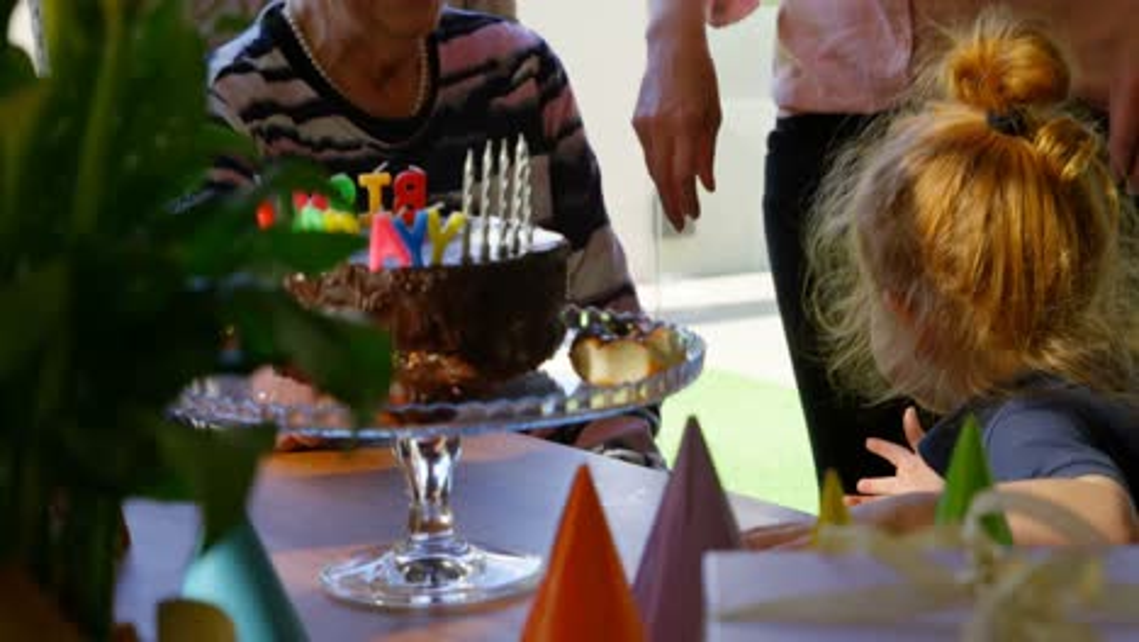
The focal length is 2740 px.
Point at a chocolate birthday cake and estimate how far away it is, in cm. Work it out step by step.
Pixel: (446, 276)
Edges: (259, 215), (563, 329)
Size in the image = sqrt((563 - 259)^2 + (329 - 215)^2) = 325 px
True size ≈ 20.7 cm
Distance from the camera = focal length * true size / size in the image = 2740 * 20.7 / 325 = 174.5 cm
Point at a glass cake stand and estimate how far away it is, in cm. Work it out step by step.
Pixel: (436, 460)
Edges: (178, 417), (699, 373)
Size in the image = sqrt((699 - 178)^2 + (417 - 373)^2) = 523 px
True size ≈ 31.5 cm
Distance from the camera = focal length * true size / size in the image = 2740 * 31.5 / 523 = 165.0 cm
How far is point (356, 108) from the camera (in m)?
2.301
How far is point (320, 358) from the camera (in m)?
1.096
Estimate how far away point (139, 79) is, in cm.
116.3
